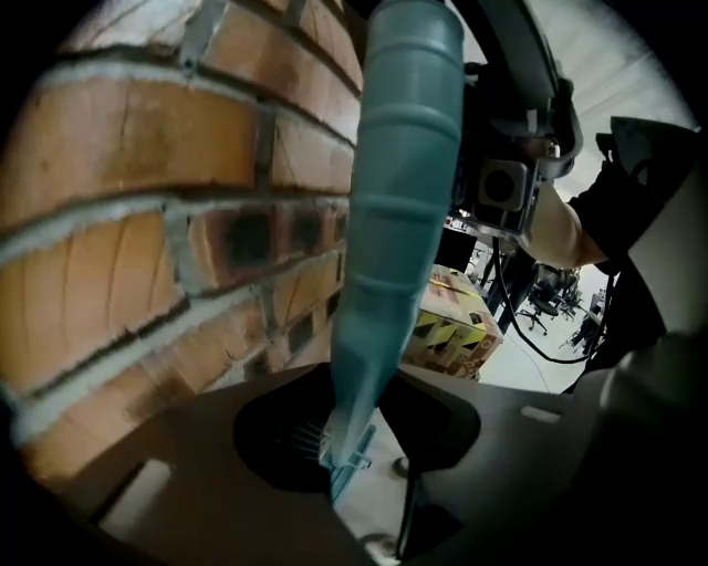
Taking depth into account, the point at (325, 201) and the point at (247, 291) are 0.11 m apart.
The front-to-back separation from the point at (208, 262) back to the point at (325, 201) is 0.08 m.
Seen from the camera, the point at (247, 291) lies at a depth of 0.10 m.
